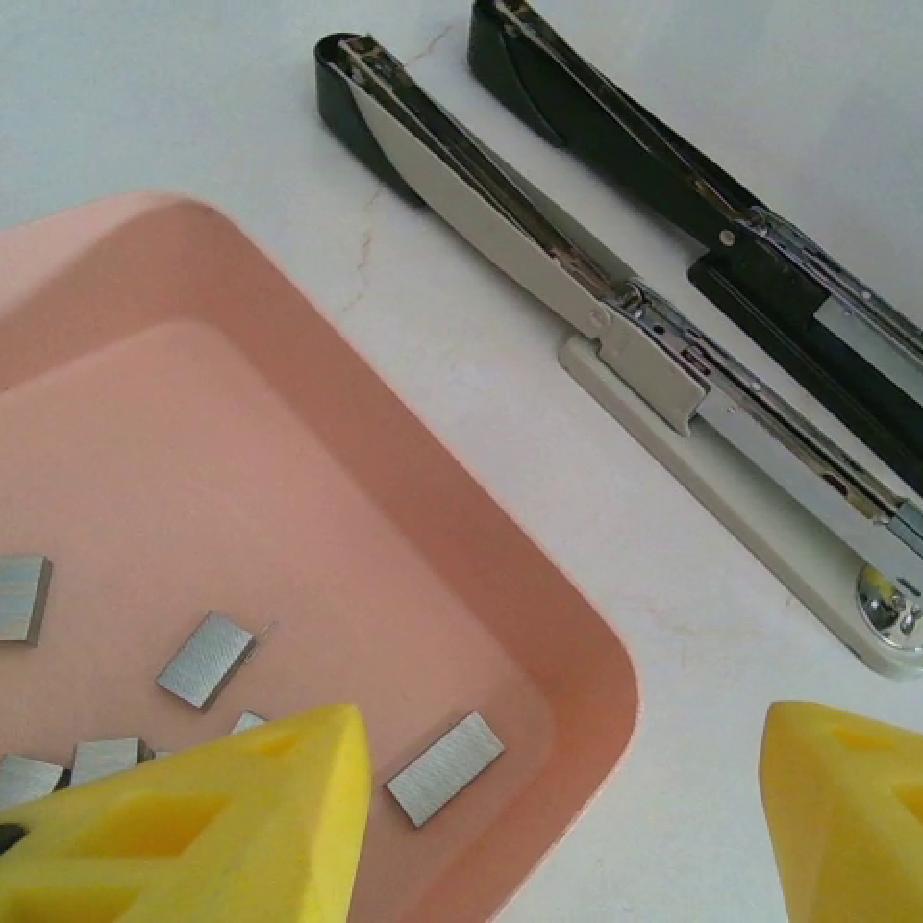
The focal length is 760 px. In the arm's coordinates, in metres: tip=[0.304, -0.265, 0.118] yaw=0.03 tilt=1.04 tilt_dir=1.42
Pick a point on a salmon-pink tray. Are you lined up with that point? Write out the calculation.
Salmon-pink tray: pixel (379, 443)
Going straight down, the gripper lands at: (448, 831)
Gap right in the image ~ -0.027 m
Gap up in the image ~ 0.087 m
Image right, in the arm's axes = (cos(yaw), sin(yaw)) = (cos(0.03), sin(0.03)) = (1.000, 0.030)
Image up, in the arm's axes = (-sin(yaw), cos(yaw)) = (-0.030, 1.000)
Move = gap right * image right + gap up * image up = -0.027 * (1.000, 0.030) + 0.087 * (-0.030, 1.000) = (-0.030, 0.086) m
New position = tip + move = (0.304, -0.265) + (-0.030, 0.086) = (0.274, -0.179) m
Distance to move = sqrt((-0.030)**2 + 0.086**2) = 0.091 m
Lined up (within 0.02 m)? 0.091 >= 0.02, so no
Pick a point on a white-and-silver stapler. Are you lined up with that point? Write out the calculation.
White-and-silver stapler: pixel (706, 414)
Going straight down, the gripper lands at: (448, 831)
Gap right in the image ~ 0.068 m
Gap up in the image ~ 0.115 m
Image right, in the arm's axes = (cos(yaw), sin(yaw)) = (cos(0.03), sin(0.03)) = (1.000, 0.030)
Image up, in the arm's axes = (-sin(yaw), cos(yaw)) = (-0.030, 1.000)
Move = gap right * image right + gap up * image up = 0.068 * (1.000, 0.030) + 0.115 * (-0.030, 1.000) = (0.065, 0.117) m
New position = tip + move = (0.304, -0.265) + (0.065, 0.117) = (0.369, -0.148) m
Distance to move = sqrt(0.065**2 + 0.117**2) = 0.134 m
Lined up (within 0.02 m)? 0.134 >= 0.02, so no
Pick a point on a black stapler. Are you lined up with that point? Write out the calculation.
Black stapler: pixel (745, 250)
Going straight down, the gripper lands at: (448, 831)
Gap right in the image ~ 0.091 m
Gap up in the image ~ 0.187 m
Image right, in the arm's axes = (cos(yaw), sin(yaw)) = (cos(0.03), sin(0.03)) = (1.000, 0.030)
Image up, in the arm's axes = (-sin(yaw), cos(yaw)) = (-0.030, 1.000)
Move = gap right * image right + gap up * image up = 0.091 * (1.000, 0.030) + 0.187 * (-0.030, 1.000) = (0.085, 0.190) m
New position = tip + move = (0.304, -0.265) + (0.085, 0.190) = (0.389, -0.075) m
Distance to move = sqrt(0.085**2 + 0.190**2) = 0.208 m
Lined up (within 0.02 m)? 0.208 >= 0.02, so no
